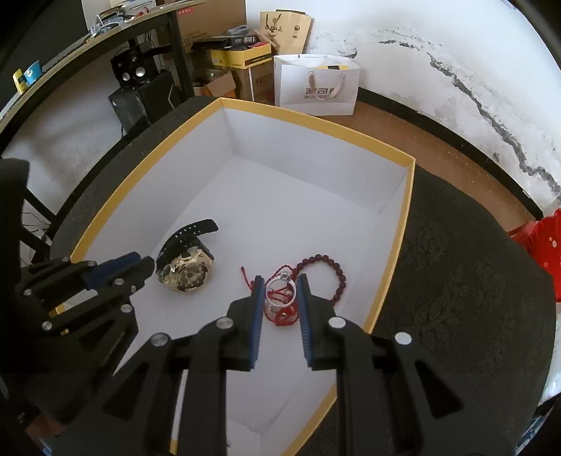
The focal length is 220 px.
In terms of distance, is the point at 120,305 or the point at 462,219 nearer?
the point at 120,305

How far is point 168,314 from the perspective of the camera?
20.6 cm

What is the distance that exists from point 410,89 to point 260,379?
154.3cm

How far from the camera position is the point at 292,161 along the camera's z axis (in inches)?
10.53

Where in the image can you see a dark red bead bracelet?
[325, 276]

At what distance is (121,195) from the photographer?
0.17 meters

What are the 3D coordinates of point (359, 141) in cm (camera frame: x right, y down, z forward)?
(7.7, -8.8, 19.2)

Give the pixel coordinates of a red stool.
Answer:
(540,241)

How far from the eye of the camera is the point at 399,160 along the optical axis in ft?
0.60

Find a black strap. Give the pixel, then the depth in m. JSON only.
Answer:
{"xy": [185, 274], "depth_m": 0.198}

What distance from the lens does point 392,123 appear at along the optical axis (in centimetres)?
112.0

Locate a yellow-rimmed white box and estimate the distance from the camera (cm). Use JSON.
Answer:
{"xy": [403, 224], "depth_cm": 14.0}

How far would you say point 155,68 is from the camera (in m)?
0.65

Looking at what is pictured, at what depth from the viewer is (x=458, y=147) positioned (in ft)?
3.34

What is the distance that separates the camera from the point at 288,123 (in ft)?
0.72

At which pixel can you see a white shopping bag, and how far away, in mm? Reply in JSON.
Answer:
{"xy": [315, 87], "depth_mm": 911}

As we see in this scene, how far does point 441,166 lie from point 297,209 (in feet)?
3.90

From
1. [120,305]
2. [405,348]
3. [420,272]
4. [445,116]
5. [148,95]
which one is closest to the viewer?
[405,348]

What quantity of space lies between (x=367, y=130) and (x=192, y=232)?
3.831 ft

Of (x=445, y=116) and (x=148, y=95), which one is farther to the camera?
(x=445, y=116)

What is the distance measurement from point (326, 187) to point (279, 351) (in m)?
0.21

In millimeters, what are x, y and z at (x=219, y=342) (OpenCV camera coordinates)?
(-23, 41, 68)

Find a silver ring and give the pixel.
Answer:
(280, 287)
